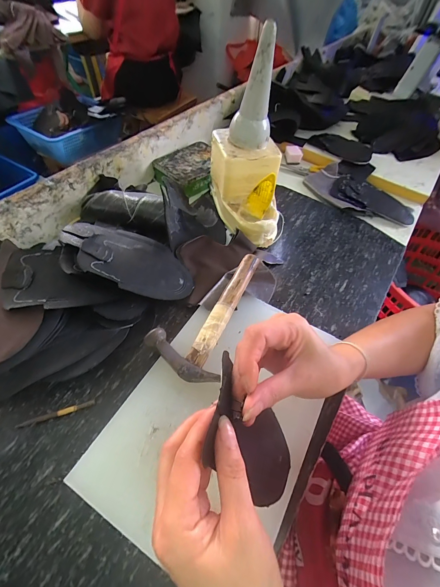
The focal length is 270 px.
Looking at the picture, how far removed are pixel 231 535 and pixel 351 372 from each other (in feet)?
0.53

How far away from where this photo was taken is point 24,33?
1.00 metres

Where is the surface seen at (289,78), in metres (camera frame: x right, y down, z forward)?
(0.220, -0.680, 0.859)

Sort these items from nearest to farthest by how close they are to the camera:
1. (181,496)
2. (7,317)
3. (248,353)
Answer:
(181,496), (248,353), (7,317)

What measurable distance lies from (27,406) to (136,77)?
58.89 inches

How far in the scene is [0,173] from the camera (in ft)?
3.92

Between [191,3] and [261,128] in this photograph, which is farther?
[191,3]

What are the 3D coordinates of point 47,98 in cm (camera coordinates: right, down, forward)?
(-72.2, -81.6, 113.1)

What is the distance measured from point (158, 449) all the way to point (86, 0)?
1538 mm

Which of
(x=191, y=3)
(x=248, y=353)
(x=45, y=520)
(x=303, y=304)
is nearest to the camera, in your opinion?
(x=248, y=353)

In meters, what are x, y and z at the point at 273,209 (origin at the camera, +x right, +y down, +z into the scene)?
(0.095, -0.149, 0.483)

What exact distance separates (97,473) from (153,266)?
259 millimetres

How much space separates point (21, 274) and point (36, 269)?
0.02 m

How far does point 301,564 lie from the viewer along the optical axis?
1.067 feet

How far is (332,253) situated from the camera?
494 mm

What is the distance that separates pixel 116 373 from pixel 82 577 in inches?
7.22

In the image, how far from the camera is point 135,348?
14.38 inches

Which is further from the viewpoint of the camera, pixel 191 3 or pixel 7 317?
pixel 191 3

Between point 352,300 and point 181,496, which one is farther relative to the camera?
point 352,300

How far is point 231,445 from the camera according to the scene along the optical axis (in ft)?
0.58

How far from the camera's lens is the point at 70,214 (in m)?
0.50

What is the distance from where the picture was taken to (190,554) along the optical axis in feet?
0.47

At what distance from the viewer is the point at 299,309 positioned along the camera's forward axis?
1.376 feet
